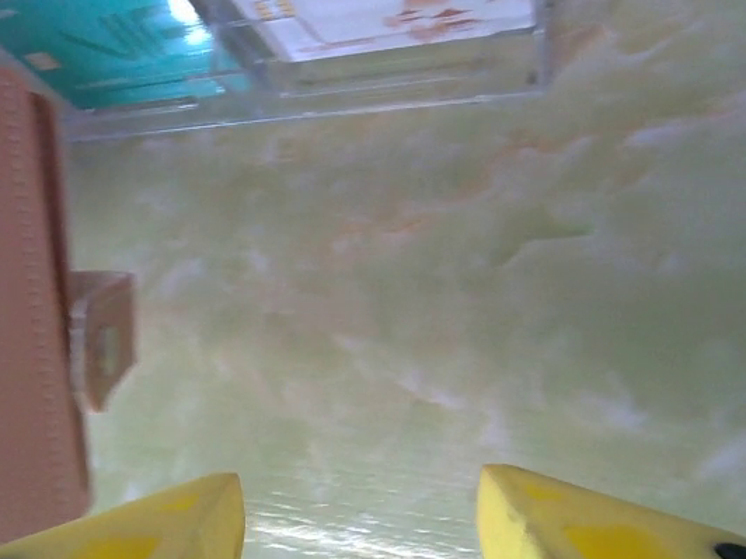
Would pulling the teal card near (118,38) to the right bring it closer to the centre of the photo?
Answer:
yes
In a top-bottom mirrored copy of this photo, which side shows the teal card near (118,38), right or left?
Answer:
left
